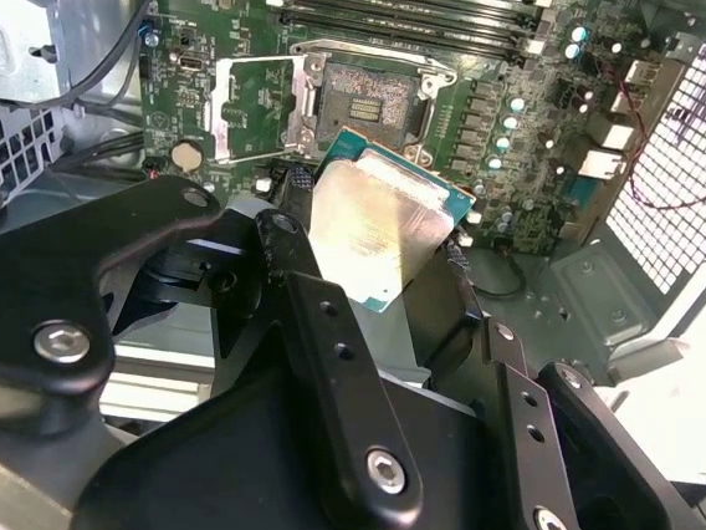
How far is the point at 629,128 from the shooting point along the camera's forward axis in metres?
0.295

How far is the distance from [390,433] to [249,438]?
1.9 cm

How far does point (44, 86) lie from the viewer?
0.734 ft

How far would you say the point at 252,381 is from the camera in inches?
2.99

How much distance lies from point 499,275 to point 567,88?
0.129 meters

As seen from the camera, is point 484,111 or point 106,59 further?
point 484,111

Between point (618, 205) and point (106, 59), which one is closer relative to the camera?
point (106, 59)

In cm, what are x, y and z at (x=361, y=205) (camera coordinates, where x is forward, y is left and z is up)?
(13.8, -0.2, 1.7)

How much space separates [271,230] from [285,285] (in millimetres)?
21

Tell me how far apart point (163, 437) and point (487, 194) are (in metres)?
0.319

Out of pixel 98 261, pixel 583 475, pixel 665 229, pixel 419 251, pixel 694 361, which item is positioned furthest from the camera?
pixel 665 229

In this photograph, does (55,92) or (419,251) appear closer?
(419,251)

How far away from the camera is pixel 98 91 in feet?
1.044

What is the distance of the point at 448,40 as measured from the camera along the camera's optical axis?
0.289 meters

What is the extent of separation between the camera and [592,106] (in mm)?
311

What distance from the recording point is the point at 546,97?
0.310 metres

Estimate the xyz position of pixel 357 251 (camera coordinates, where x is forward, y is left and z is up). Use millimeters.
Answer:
(146, -1, 4)

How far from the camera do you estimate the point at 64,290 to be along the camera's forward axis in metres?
0.068

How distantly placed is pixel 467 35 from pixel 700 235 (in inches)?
6.44

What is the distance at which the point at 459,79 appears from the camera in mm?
303

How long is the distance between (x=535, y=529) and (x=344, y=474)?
27mm

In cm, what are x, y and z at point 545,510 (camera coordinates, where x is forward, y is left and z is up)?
(7.0, -2.7, -3.4)

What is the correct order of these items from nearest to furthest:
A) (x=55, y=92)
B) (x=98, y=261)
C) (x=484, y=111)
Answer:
(x=98, y=261) → (x=55, y=92) → (x=484, y=111)
